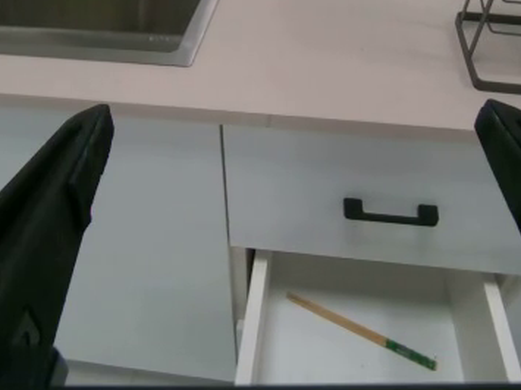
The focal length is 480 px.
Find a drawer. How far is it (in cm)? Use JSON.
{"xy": [427, 305], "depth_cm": 74.2}
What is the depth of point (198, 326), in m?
0.74
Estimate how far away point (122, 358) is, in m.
0.85
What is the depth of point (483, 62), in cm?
51.2
